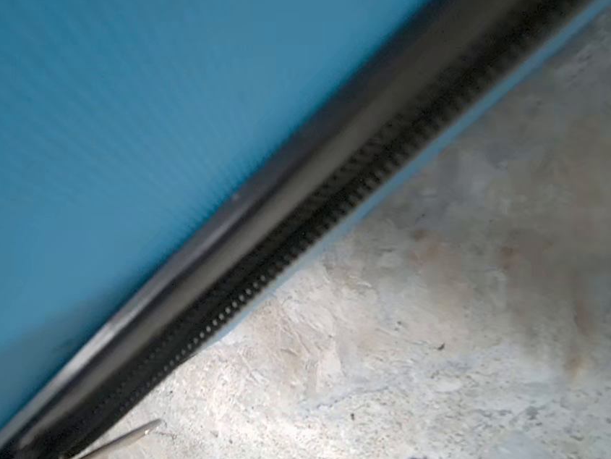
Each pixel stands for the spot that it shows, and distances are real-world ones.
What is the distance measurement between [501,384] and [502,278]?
3.1 cm

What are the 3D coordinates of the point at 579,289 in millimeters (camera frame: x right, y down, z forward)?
(78, 16, 166)

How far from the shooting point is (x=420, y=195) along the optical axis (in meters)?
0.178

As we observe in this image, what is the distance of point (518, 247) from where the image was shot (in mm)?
170

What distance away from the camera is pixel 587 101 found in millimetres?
164

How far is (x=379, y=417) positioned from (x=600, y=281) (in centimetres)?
7.9

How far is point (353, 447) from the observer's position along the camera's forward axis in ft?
0.612

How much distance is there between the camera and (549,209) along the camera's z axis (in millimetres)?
168

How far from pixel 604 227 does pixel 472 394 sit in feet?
0.202

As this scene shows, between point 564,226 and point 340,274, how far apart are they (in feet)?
0.228

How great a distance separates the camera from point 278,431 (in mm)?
195

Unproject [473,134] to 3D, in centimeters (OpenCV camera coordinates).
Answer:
(5.2, -2.9, 17.3)

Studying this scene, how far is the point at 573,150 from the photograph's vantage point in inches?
6.52

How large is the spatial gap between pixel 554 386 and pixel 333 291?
7.1 cm

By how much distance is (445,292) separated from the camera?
17.6cm

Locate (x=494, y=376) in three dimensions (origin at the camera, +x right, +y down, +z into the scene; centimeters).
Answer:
(5.7, 4.3, 17.3)

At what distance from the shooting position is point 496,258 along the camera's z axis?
0.172 meters
